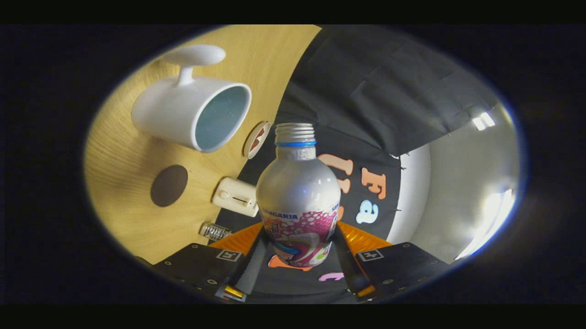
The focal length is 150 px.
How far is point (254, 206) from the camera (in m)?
0.504
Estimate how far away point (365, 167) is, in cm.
104.0
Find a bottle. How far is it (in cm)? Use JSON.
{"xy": [298, 188], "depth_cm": 9.1}
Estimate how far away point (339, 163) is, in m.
0.982
